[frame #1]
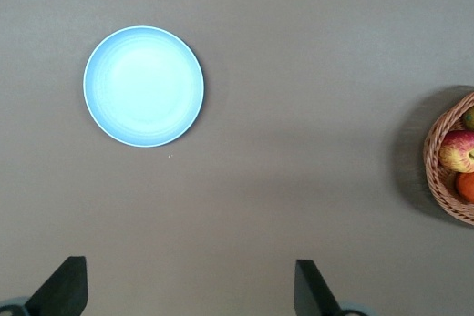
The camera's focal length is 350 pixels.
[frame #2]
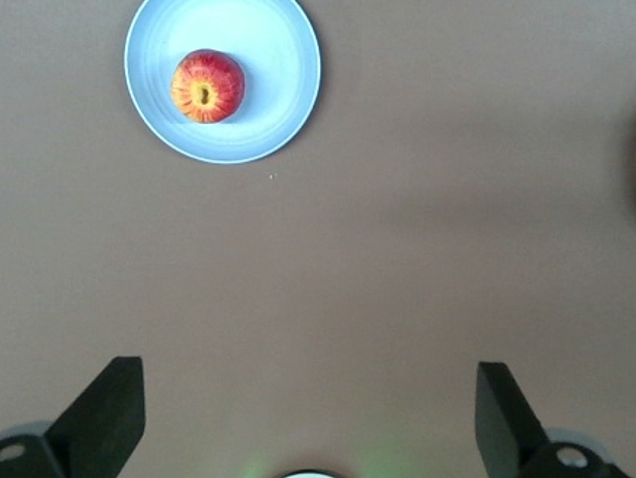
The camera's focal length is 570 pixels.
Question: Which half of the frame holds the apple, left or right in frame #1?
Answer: right

